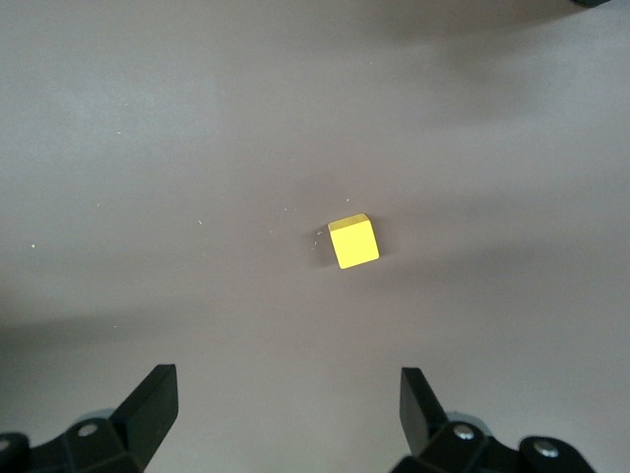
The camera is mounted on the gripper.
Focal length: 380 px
Measured left/right from the fingertips, the yellow block sits two inches right.
Depth-wise, along the approach, the yellow block lies in front of the fingers by eleven inches.
